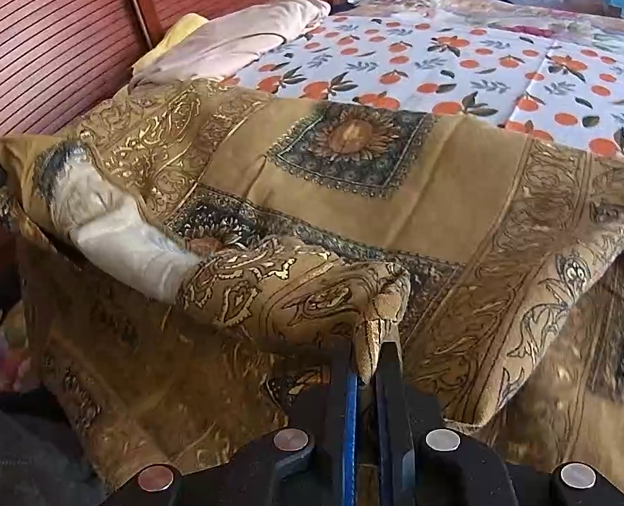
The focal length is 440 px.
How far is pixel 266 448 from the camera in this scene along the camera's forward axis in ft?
0.25

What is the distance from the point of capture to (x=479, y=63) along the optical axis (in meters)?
0.40

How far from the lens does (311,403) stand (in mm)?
93

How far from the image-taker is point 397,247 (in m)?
0.22

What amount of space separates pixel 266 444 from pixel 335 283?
75 mm

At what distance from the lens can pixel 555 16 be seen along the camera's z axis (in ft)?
3.41

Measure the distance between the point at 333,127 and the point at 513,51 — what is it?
261 millimetres

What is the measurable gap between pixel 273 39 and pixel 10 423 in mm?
510

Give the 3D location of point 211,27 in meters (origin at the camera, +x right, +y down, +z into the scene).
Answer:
(-0.156, -0.328, 0.571)

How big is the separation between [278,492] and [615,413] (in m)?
0.16

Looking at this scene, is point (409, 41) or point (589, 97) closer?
point (589, 97)

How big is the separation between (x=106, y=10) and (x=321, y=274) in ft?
3.33

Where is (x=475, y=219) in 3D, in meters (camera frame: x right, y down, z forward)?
(0.087, -0.018, 0.220)

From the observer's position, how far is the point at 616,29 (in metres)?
0.94

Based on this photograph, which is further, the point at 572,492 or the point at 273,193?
the point at 273,193

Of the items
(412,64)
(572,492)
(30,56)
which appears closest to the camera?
(572,492)

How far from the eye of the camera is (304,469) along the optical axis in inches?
2.90

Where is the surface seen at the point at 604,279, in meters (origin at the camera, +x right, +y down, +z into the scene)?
(0.153, 0.015, 0.193)

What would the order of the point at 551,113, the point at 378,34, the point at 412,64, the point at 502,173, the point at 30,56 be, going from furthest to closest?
the point at 30,56 > the point at 378,34 > the point at 412,64 > the point at 551,113 > the point at 502,173

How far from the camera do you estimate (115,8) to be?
0.84m

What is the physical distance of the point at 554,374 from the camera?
0.545 ft

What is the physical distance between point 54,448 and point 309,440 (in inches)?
9.65

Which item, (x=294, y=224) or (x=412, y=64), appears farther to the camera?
(x=412, y=64)
